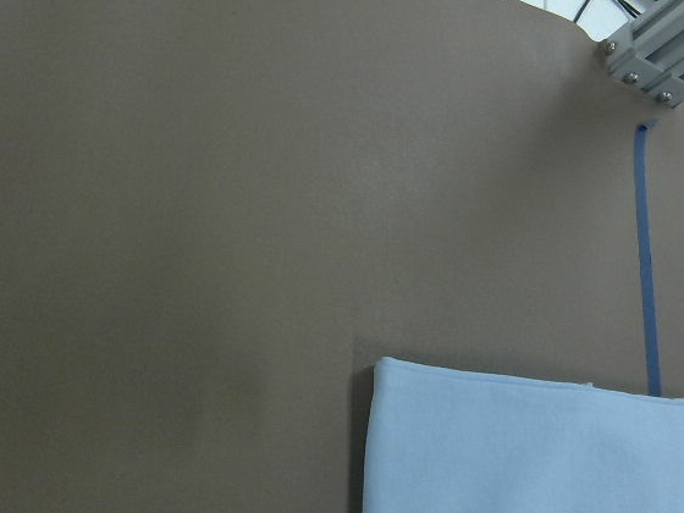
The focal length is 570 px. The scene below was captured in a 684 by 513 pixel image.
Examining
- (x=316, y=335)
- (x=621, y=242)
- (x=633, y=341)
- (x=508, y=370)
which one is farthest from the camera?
(x=621, y=242)

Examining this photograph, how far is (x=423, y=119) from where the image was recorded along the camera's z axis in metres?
0.318

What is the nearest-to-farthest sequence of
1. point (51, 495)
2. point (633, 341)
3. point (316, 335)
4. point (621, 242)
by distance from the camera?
point (51, 495), point (316, 335), point (633, 341), point (621, 242)

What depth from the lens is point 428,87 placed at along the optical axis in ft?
1.075

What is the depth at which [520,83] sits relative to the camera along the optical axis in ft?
1.189

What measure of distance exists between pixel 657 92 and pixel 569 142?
0.101 metres

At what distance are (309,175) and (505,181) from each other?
0.122 m

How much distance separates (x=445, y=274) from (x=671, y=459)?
16.3 cm

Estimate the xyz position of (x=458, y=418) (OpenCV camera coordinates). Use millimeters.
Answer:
(54, 75, 261)

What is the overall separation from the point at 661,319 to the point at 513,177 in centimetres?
12.6

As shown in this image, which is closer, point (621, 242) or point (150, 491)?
point (150, 491)

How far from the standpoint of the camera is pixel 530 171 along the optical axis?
0.339m

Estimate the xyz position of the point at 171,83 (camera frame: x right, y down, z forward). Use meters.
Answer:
(-0.078, -0.079, 0.261)

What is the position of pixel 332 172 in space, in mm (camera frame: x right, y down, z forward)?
(-5, -41, 281)

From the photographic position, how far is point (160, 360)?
21.9 cm

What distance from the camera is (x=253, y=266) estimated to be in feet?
0.812

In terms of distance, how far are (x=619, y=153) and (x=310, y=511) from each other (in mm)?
305

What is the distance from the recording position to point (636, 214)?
366mm

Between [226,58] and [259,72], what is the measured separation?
0.056 ft

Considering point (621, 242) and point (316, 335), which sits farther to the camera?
point (621, 242)

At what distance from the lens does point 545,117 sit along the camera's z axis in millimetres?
361

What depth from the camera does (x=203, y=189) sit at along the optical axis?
250mm

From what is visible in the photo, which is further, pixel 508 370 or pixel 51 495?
pixel 508 370
